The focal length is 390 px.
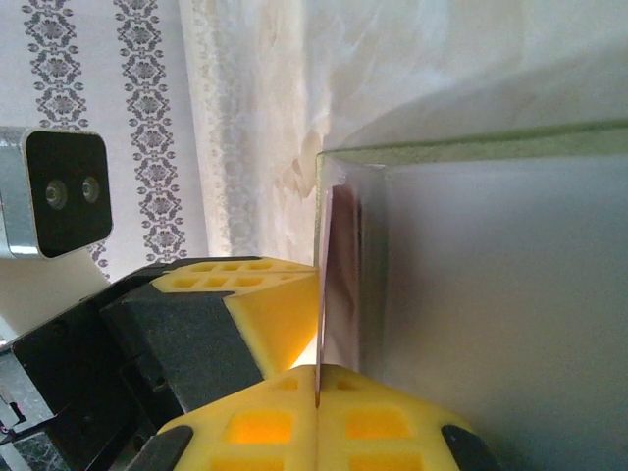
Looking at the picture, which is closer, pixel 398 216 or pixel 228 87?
pixel 398 216

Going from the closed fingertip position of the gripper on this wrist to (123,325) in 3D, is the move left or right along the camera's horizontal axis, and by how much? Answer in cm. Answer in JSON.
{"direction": "left", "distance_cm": 6.5}

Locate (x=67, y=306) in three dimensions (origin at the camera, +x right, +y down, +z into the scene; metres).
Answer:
(-0.088, 0.024, 0.136)

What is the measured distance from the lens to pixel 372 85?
0.383ft

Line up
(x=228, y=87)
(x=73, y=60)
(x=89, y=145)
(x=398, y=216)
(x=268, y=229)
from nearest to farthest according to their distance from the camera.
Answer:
(x=398, y=216)
(x=89, y=145)
(x=268, y=229)
(x=228, y=87)
(x=73, y=60)

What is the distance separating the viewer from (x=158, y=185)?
2.261 feet

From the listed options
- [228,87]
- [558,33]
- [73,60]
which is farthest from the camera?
[73,60]

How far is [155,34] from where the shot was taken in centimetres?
67.8

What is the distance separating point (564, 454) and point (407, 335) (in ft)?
0.149

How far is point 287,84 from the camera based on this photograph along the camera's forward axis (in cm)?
19.0

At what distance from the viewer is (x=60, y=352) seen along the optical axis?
4.53 inches

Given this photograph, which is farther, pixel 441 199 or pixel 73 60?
pixel 73 60

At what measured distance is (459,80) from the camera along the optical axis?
0.274ft

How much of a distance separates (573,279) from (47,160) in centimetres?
14.9

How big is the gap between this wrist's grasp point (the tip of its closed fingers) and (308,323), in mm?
40

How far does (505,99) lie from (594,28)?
0.017 meters

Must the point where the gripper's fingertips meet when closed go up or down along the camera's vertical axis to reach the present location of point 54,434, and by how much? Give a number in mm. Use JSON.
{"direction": "down", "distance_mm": 19}

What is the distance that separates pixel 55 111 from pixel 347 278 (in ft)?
2.313

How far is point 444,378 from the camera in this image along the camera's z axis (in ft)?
0.314

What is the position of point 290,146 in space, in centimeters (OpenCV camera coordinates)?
(-1.2, -4.7, 19.5)

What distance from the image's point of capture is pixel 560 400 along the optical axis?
0.223ft

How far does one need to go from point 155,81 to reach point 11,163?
64.7 cm

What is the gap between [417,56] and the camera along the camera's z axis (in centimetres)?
9.6

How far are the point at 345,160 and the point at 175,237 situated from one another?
0.622m

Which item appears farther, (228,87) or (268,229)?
(228,87)

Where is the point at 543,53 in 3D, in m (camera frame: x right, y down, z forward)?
(0.039, -0.032, 0.065)

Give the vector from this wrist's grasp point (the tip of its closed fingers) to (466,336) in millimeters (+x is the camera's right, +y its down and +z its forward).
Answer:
(34, -13, -6)
